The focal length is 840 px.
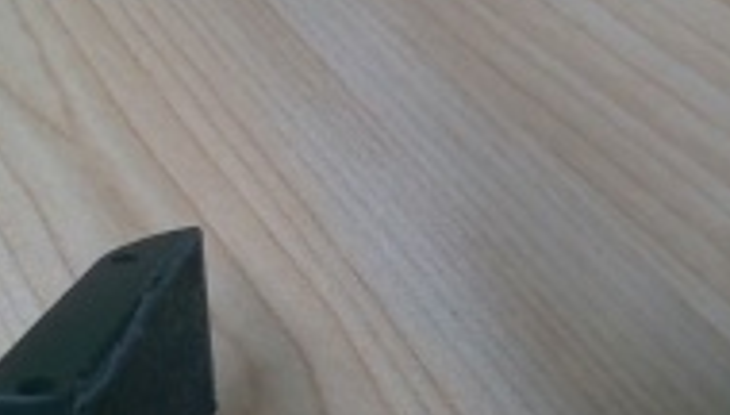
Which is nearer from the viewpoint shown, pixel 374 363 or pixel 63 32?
pixel 374 363

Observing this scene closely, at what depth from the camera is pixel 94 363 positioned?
0.065m

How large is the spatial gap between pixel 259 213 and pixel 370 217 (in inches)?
0.61

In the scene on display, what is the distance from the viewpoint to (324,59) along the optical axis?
0.132 m

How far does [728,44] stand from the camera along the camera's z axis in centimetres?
12.9

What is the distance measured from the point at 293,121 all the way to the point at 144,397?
2.41 inches

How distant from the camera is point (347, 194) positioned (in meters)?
0.119

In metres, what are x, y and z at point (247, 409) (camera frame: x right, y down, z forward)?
(-0.014, 0.025, 0.103)

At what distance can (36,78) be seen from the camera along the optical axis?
132 millimetres

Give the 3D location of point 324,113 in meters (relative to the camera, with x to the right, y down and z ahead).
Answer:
(-0.006, -0.014, 0.126)

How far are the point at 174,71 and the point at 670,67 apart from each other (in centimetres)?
7.7

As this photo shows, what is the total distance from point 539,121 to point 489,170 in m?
0.012

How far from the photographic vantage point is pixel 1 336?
11.0 cm

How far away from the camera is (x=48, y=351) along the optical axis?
0.220 ft

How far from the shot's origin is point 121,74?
0.132 metres

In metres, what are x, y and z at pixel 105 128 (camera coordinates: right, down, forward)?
(-0.038, -0.012, 0.127)

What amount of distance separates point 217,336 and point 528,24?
6.9cm

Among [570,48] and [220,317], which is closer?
[220,317]

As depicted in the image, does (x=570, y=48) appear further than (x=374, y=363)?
Yes

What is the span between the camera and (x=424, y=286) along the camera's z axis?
11.1 cm
